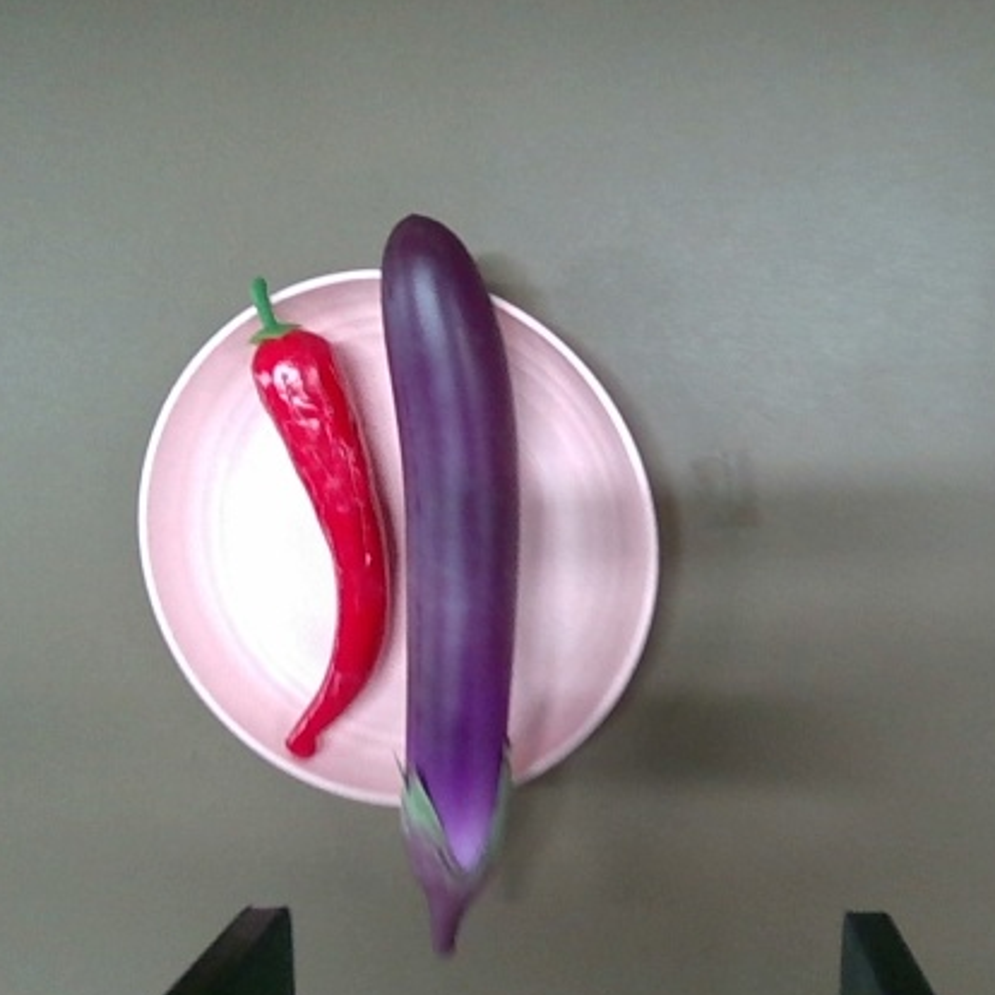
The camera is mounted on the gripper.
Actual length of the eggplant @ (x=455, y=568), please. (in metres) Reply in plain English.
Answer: The object referred to as the eggplant @ (x=455, y=568) is roughly 0.227 m long.
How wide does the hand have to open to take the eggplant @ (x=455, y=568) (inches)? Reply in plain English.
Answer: The eggplant @ (x=455, y=568) is roughly 1.4 in across.
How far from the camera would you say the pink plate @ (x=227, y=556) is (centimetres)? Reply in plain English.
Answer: Relative to the camera, the pink plate @ (x=227, y=556) sits at a depth of 36.2 cm.
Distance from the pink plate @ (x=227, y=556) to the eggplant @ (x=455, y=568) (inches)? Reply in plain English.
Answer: The estimated distance from the pink plate @ (x=227, y=556) to the eggplant @ (x=455, y=568) is 4.7 in.
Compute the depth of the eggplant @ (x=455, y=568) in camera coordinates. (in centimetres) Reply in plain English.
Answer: The z-distance from the camera to the eggplant @ (x=455, y=568) is 29.9 cm.
